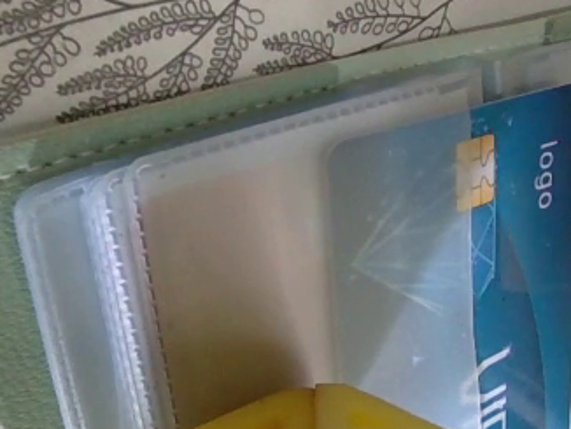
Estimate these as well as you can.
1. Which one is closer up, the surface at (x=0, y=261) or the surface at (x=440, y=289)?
surface at (x=0, y=261)
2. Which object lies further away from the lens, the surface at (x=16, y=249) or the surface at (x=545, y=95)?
surface at (x=545, y=95)
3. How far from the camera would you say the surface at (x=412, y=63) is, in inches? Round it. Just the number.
4
